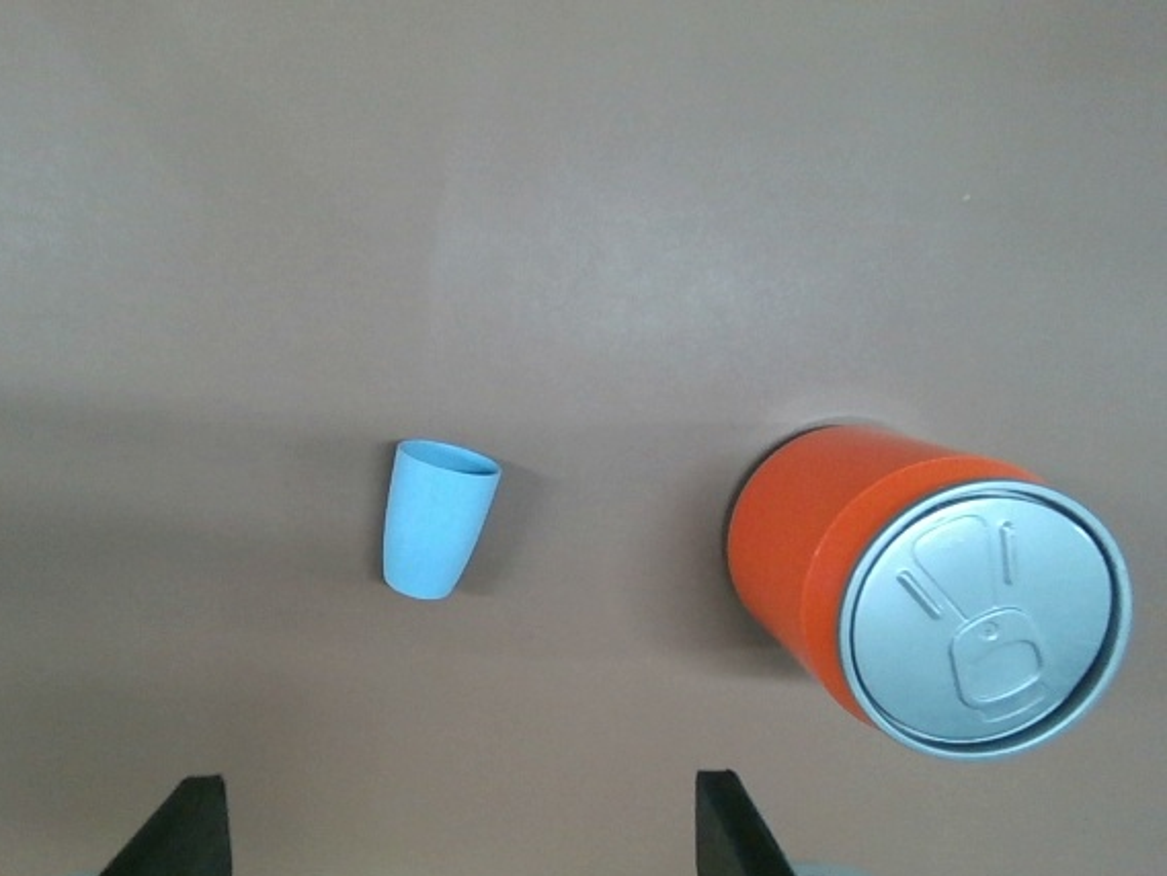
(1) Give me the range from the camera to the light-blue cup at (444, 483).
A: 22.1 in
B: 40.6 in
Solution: A
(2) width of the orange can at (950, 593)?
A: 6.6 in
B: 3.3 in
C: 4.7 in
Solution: A
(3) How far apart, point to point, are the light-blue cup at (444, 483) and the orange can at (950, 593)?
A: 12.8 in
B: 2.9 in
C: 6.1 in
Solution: A
